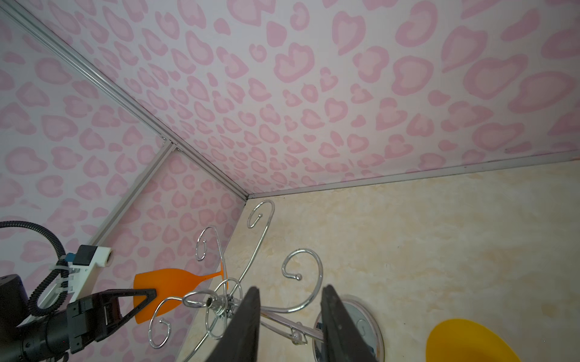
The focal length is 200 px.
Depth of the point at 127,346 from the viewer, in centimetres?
The camera is 66.2 cm from the point at 127,346.

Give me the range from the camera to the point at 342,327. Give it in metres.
Close to 0.068 m.

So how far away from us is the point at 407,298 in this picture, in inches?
I'd say 15.5 in.

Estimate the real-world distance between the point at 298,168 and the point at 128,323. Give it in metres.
roughly 0.744 m

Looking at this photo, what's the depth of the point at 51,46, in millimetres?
Roughly 584 mm.

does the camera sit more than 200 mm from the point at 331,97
Yes.

